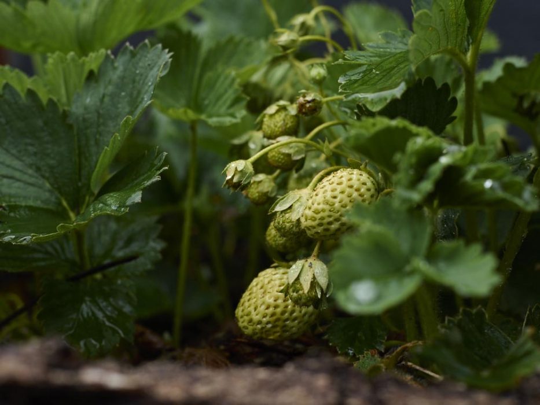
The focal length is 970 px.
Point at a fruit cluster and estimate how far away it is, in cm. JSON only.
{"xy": [293, 214], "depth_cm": 34.9}
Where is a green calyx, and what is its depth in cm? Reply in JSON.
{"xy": [308, 282], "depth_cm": 33.6}
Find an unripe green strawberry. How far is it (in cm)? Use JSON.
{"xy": [272, 309], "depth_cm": 34.8}
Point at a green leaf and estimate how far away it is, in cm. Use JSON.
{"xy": [459, 177], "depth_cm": 29.4}
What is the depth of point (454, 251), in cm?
28.2
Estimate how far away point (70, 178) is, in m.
0.403
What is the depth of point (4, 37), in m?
0.462
